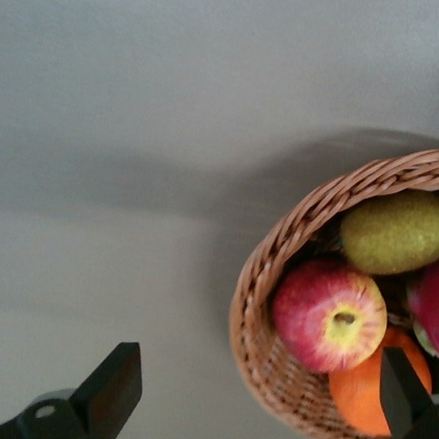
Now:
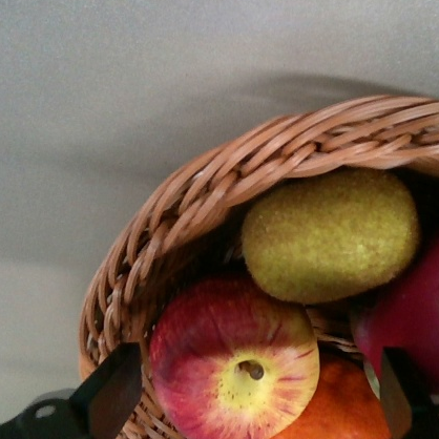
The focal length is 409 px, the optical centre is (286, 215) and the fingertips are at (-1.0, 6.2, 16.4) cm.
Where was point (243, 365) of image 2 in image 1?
[339, 316]
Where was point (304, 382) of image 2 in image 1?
[378, 328]
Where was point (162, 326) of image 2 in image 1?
[286, 288]
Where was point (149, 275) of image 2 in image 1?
[285, 255]
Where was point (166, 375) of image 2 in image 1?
[294, 319]
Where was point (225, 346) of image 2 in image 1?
[332, 300]
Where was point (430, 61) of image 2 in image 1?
out of view
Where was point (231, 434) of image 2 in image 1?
[332, 360]
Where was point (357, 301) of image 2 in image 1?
[412, 277]
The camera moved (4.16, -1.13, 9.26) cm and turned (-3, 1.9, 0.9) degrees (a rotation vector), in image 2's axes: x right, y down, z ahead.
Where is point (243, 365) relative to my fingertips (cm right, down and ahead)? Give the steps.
Same point in image 1: (339, 316)
Lens distortion: small
Corrected for the turn = (339, 316) rotated by (3, -1.9, -0.9) degrees = (326, 292)
Shift in x = 326 − 243 = 83 px
Pixels from centre = 326 − 286 = 40 px
Depth = (focal length × move right − pixels from centre × move ahead) / shift = (409 × 4.16 − 40 × 9.26) / 83 = (1701.44 − 370.4) / 83 = 1331.04 / 83 = 16.0 cm
Right of the camera = (x − centre x) × depth / focal length = (243 − 286) × 16.0 / 409 = -1.7 cm
Down from the camera = (y − centre y) × depth / focal length = (365 − 215) × 16.0 / 409 = 5.9 cm
Offset = (right, down, depth) − fingertips = (-1.7, 5.9, 16.0) − (-1.0, 6.2, 16.4) = (-0.7, -0.3, -0.4) cm
Between the fingers? yes
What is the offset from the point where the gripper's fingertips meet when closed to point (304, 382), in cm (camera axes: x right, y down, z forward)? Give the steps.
Same point in image 1: (378, 328)
Lens distortion: small
Corrected for the turn = (378, 328) rotated by (3, -1.9, -0.9) degrees = (364, 303)
Shift in y = 303 − 382 = -79 px
Pixels from centre = 303 − 215 = 88 px
Depth = (focal length × move down − pixels from centre × move ahead) / shift = (409 × (-1.13) − 88 × 9.26) / (-79) = (-462.17 − 814.88) / (-79) = -1277.05 / (-79) = 16.2 cm
Right of the camera = (x − centre x) × depth / focal length = (304 − 286) × 16.2 / 409 = 0.7 cm
Down from the camera = (y − centre y) × depth / focal length = (382 − 215) × 16.2 / 409 = 6.6 cm
Offset = (right, down, depth) − fingertips = (0.7, 6.6, 16.2) − (-1.0, 6.2, 16.4) = (1.7, 0.4, -0.2) cm
Between the fingers? yes
